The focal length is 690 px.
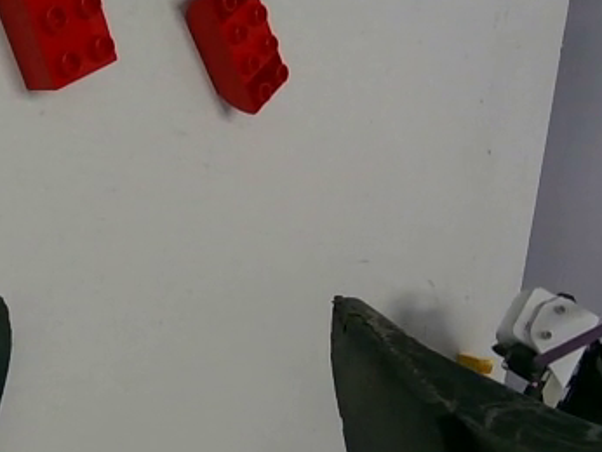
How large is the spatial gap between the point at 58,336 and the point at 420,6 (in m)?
0.346

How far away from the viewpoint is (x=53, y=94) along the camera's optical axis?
0.253m

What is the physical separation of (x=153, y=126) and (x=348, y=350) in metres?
0.194

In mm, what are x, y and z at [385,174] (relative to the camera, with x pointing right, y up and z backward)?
(56, 35, -482)

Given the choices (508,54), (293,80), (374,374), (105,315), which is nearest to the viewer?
(374,374)

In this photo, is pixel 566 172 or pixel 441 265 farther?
pixel 566 172

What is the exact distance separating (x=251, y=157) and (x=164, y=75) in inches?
2.96

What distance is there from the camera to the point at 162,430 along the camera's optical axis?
33.1 centimetres

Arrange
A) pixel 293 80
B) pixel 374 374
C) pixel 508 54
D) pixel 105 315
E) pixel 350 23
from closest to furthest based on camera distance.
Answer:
pixel 374 374
pixel 105 315
pixel 293 80
pixel 350 23
pixel 508 54

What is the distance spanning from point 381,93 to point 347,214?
0.278ft

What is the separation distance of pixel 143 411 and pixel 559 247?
605mm

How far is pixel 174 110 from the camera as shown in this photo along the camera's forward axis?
308mm

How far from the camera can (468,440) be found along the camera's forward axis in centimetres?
7.8

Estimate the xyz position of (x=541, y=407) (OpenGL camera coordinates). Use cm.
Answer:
(3.0, -2.3, -9.1)

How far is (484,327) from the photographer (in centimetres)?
69.2

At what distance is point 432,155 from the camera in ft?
1.767

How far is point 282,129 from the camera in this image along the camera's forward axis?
37.8 centimetres

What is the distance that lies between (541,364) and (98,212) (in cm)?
30.8

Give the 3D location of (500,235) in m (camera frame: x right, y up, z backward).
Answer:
(0.188, -0.009, -0.691)

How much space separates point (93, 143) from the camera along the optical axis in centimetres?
27.2

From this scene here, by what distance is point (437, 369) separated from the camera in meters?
0.104

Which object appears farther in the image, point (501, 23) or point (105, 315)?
point (501, 23)

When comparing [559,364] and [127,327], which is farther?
[559,364]
